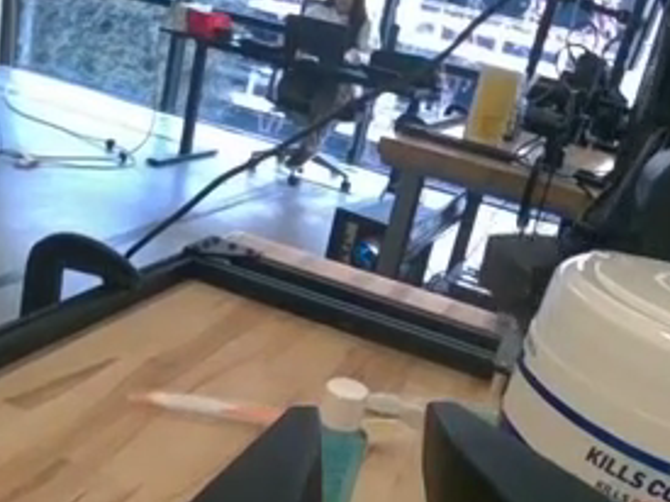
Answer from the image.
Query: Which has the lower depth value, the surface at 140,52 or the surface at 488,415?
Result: The surface at 488,415
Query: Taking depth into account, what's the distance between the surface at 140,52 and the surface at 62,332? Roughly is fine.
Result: 4803 millimetres
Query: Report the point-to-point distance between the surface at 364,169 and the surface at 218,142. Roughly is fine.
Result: 966 millimetres
